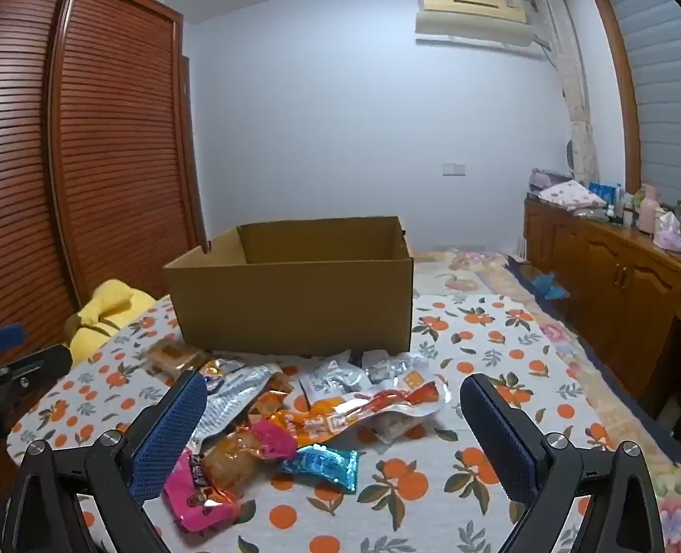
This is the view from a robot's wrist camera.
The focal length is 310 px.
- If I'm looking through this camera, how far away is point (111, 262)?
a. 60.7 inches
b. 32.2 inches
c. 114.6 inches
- b
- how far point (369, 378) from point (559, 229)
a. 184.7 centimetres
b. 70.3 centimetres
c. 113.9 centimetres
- a
